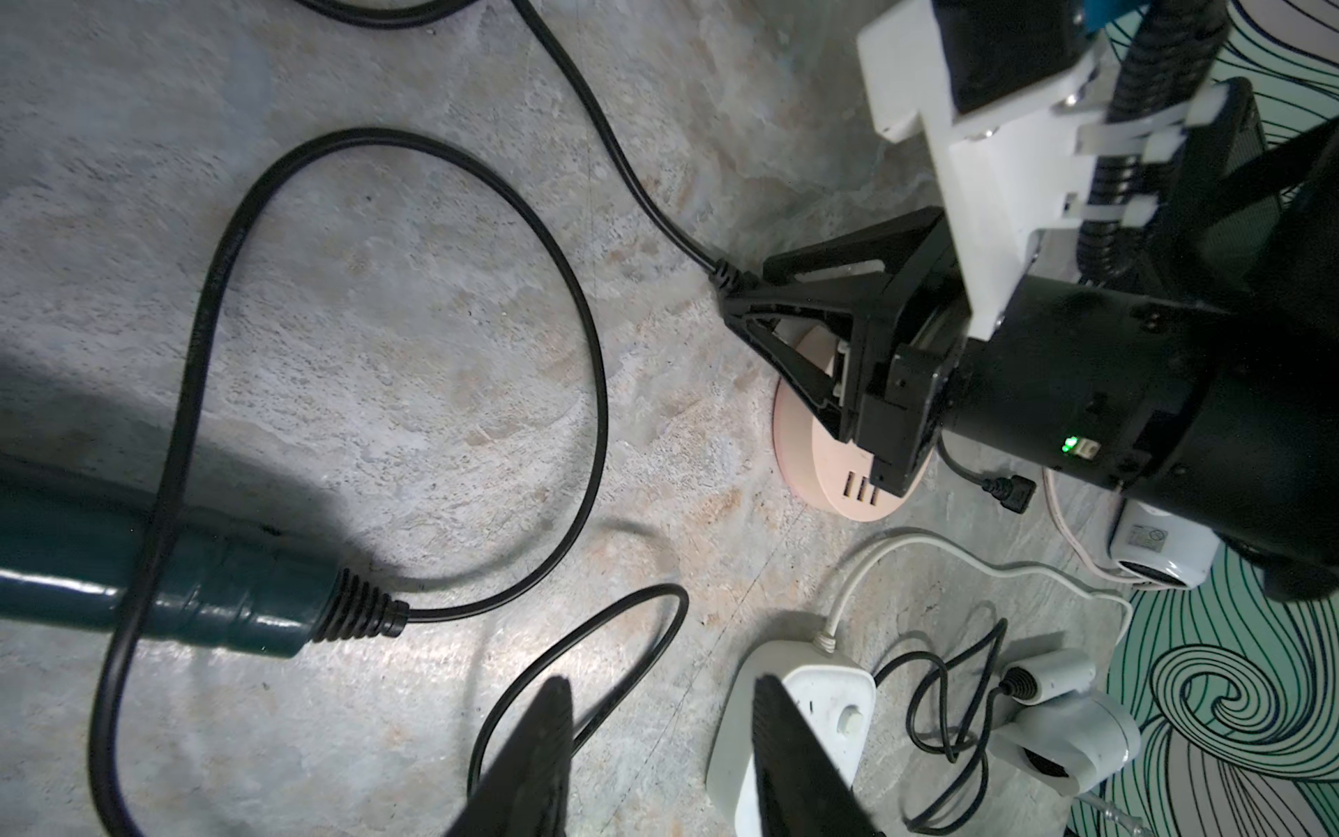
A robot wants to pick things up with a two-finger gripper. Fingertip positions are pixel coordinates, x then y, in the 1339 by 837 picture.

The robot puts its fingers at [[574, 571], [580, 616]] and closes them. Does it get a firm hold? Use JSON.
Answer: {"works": true}

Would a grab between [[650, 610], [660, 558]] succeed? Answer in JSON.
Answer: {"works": true}

